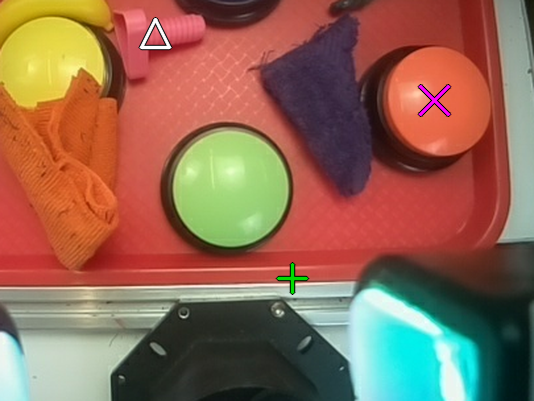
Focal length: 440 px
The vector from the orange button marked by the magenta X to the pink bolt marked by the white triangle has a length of 18.5 cm.
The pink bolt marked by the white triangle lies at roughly 27.2 cm from the camera.
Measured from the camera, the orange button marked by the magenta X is 28.8 cm away.
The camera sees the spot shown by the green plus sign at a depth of 29.8 cm.
